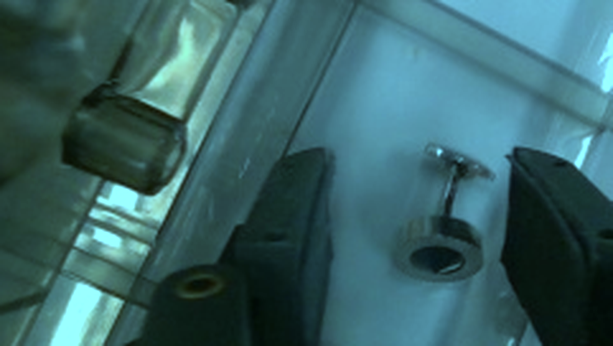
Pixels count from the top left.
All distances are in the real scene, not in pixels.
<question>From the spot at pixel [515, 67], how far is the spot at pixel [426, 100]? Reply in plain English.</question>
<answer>Approximately 2.3 cm.</answer>
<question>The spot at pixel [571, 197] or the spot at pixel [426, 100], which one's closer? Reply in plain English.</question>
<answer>The spot at pixel [571, 197] sits closer.</answer>
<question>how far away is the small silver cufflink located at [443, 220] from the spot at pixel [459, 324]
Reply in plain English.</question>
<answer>3.6 cm or so.</answer>
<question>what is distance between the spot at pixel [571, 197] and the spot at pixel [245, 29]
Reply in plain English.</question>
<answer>Somewhere around 7.3 cm.</answer>
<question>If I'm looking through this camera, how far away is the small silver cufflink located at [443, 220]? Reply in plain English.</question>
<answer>The depth is 9.2 cm.</answer>
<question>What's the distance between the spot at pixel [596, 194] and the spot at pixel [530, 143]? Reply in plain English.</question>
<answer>4.6 cm</answer>
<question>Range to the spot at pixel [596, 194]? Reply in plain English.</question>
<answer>That's 7.6 cm.</answer>
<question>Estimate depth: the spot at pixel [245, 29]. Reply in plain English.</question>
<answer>The depth is 11.7 cm.</answer>
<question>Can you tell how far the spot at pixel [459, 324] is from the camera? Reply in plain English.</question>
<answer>It's about 11.6 cm away.</answer>
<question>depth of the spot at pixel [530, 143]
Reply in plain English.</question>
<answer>The camera is 12.0 cm from the spot at pixel [530, 143].</answer>
